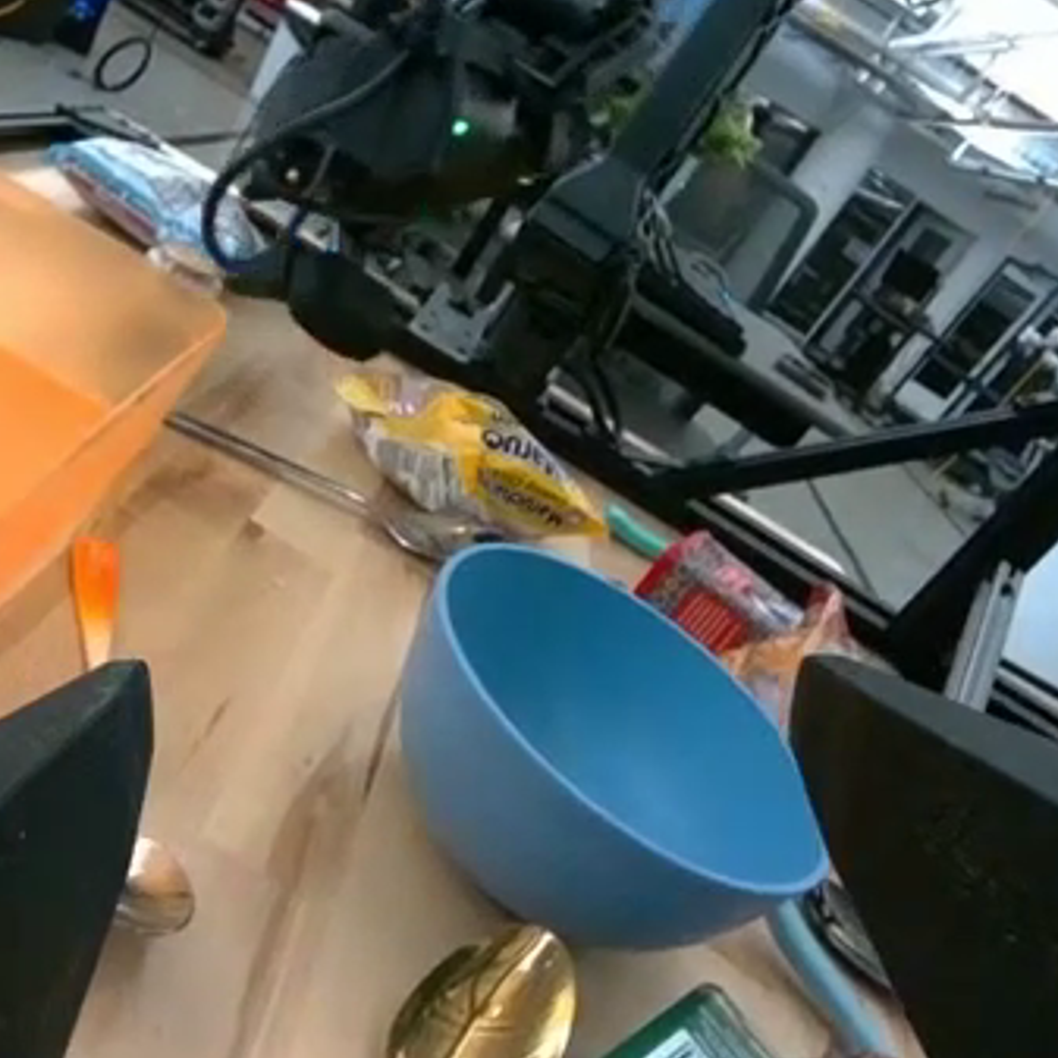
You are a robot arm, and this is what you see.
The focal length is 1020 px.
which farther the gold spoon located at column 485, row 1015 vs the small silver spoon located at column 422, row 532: small silver spoon
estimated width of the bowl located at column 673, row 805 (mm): 125
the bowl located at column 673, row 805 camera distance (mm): 373
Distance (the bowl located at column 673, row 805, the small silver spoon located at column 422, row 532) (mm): 190
